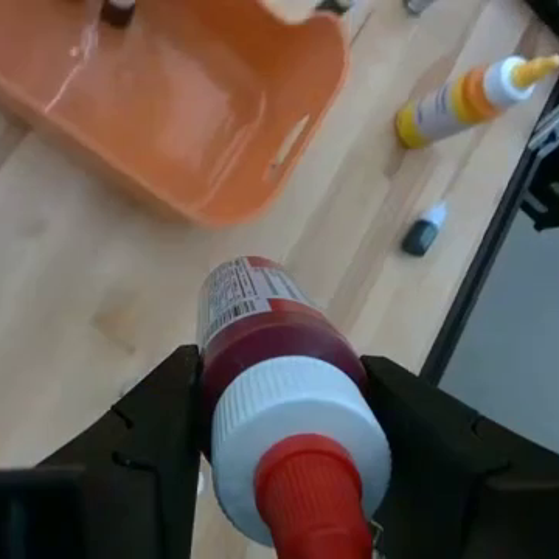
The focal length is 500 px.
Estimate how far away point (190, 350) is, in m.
0.103
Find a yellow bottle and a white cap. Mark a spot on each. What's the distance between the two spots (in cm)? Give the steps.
Yellow bottle: at (494, 86), depth: about 30.3 cm
White cap: at (294, 396), depth: about 7.2 cm
Difference across the image: about 20.1 cm
Depth difference = 30.3 - 7.2 = 23.1 cm
Straight-line distance = sqrt(difference across the image^2 + depth difference^2) = sqrt(20.1^2 + 23.1^2) = 30.6 cm
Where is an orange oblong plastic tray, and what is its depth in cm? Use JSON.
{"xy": [188, 95], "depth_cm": 32.2}
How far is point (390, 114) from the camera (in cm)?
38.2
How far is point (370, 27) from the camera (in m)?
0.377
